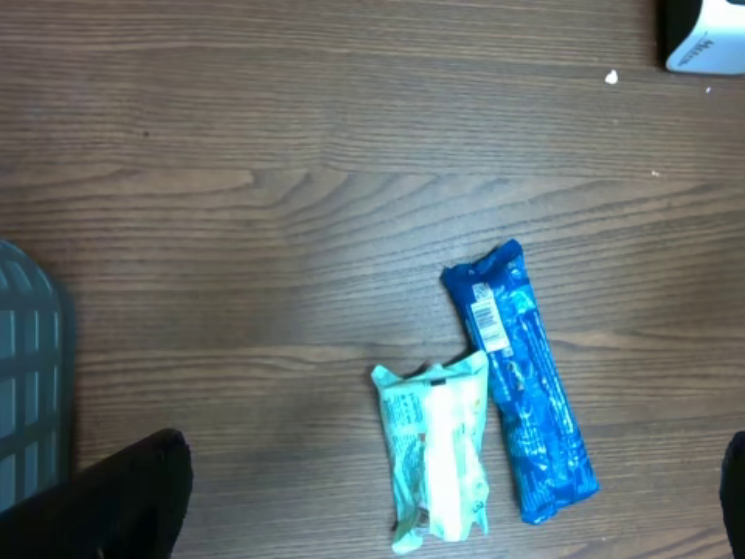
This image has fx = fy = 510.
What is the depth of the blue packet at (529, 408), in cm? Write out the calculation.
True size ≈ 18.6 cm
Edge pixels: (479, 259), (563, 506)
Size in the image = sqrt((563 - 479)^2 + (506 - 259)^2) = 261 px
Distance = focal length * true size / size in the image = 510 * 18.6 / 261 = 36.3 cm
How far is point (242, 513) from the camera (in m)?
0.340
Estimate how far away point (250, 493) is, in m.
0.341
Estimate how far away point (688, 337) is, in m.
0.410
